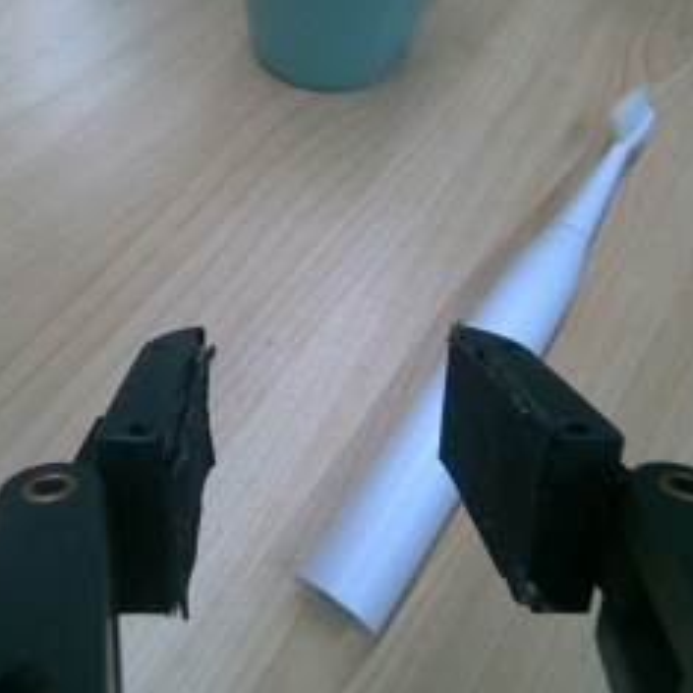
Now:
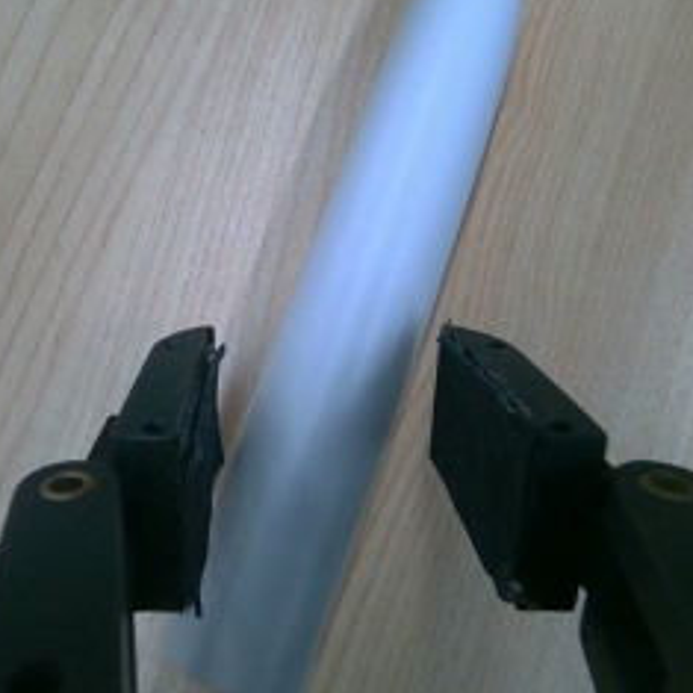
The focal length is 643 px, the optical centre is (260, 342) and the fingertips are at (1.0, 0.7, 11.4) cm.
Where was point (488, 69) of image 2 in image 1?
[554, 304]
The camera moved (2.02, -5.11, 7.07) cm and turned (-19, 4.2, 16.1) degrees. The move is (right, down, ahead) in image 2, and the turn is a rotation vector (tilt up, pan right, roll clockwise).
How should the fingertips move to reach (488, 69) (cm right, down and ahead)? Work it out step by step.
Same point in image 1: (554, 304)
Lens distortion: small
Without the rotation = (554, 304) rotated by (19, -4.2, -16.1) degrees = (470, 2)
Shift in y = 2 - 69 = -67 px
Pixels from centre = 2 - 342 = -340 px
Depth = (focal length * move down - pixels from centre * move ahead) / shift = (643 * (-5.11) - (-340) * 7.07) / (-67) = (-3285.73 - (-2403.8)) / (-67) = -881.93 / (-67) = 13.2 cm
Right of the camera = (x - centre x) * depth / focal length = (488 - 260) * 13.2 / 643 = 4.7 cm
Down from the camera = (y - centre y) * depth / focal length = (69 - 342) * 13.2 / 643 = -5.6 cm
Offset = (right, down, depth) - fingertips = (4.7, -5.6, 13.2) - (1.0, 0.7, 11.4) = (3.7, -6.3, 1.8) cm
Between the fingers? no
